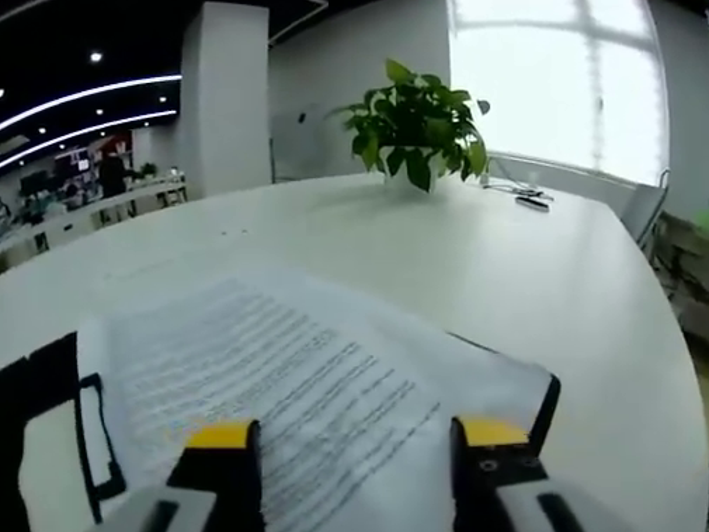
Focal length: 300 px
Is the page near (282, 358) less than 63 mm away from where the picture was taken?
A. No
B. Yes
A

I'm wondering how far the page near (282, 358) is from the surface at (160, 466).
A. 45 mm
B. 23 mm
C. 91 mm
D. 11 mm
C

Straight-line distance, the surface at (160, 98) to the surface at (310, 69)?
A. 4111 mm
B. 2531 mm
A

